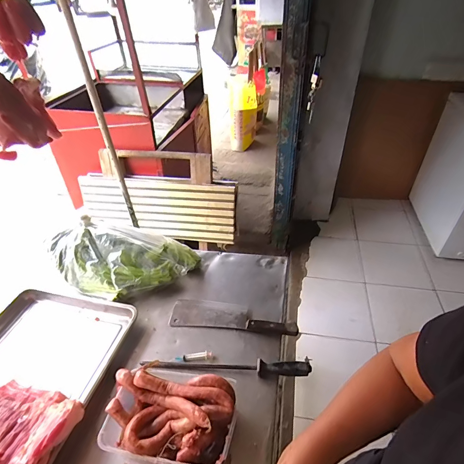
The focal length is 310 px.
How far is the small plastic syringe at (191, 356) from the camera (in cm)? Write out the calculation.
Edges: (174, 360), (212, 354)
True span: about 9.7 cm
Span in the image = sqrt((212 - 174)^2 + (360 - 354)^2) = 38 px
Distance = focal length * true span / span in the image = 310 * 9.7 / 38 = 79.1 cm
